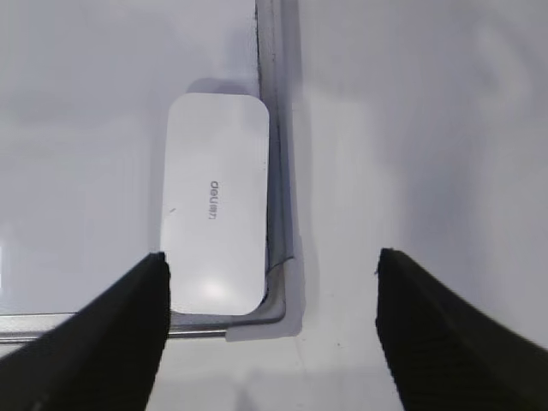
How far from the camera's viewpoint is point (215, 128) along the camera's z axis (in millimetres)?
260

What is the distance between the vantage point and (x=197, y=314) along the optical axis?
265 millimetres

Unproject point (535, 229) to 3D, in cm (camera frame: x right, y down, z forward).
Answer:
(17.6, 2.7, 28.7)

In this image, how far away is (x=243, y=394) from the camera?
0.275 metres

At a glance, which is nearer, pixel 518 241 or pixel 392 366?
pixel 392 366

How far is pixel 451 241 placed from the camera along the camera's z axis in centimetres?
28.6

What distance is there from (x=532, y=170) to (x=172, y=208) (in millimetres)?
243

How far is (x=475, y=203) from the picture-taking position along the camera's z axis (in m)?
0.289

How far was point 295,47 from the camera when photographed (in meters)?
0.299

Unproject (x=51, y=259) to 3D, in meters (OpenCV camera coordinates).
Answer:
(-0.145, 0.045, 0.273)

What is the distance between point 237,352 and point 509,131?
23.9cm

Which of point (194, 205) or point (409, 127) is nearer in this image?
point (194, 205)

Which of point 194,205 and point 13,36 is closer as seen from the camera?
point 194,205

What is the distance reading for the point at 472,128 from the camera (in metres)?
0.295

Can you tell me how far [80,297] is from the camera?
271 millimetres

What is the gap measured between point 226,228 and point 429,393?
173mm

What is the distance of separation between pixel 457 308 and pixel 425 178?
0.709ft

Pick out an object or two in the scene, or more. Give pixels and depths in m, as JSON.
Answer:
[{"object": "white eraser", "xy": [215, 213], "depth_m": 0.249}, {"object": "blackboard", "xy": [86, 103], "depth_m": 0.284}]
